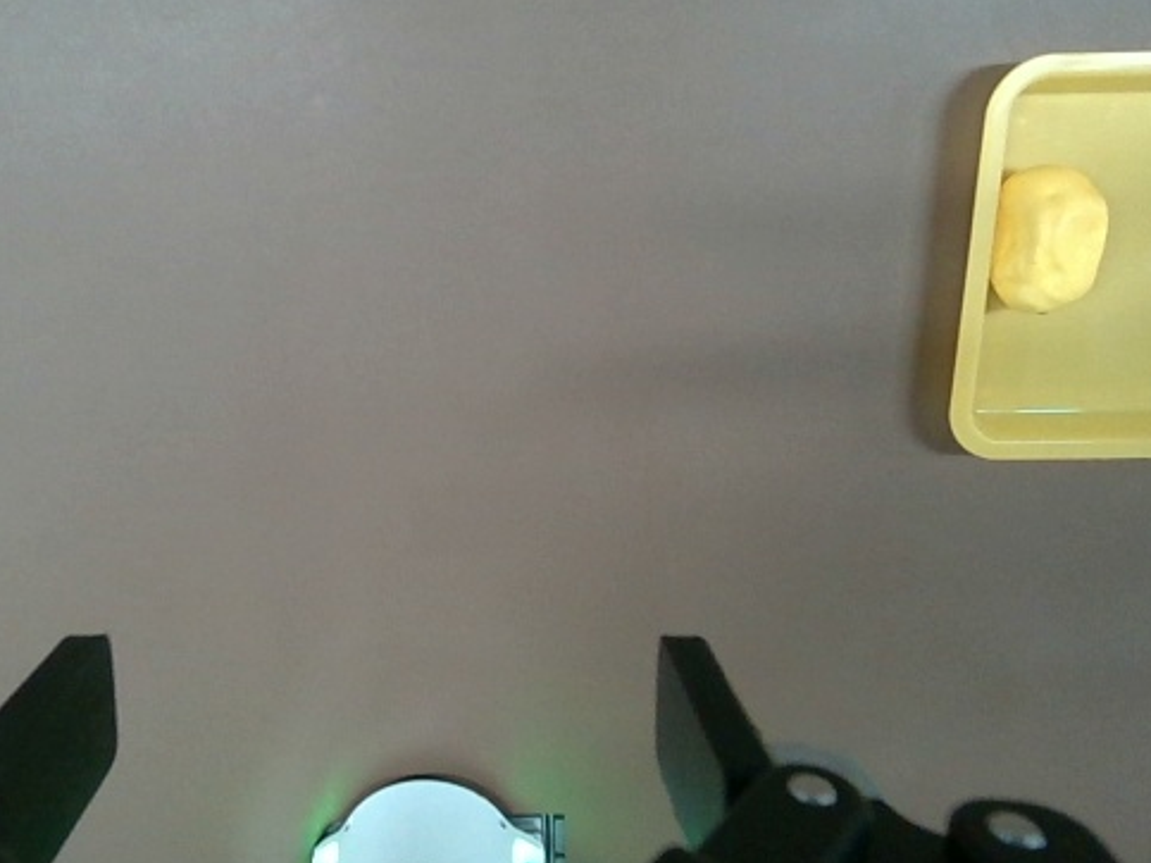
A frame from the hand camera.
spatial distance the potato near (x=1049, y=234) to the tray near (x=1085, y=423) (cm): 15.4
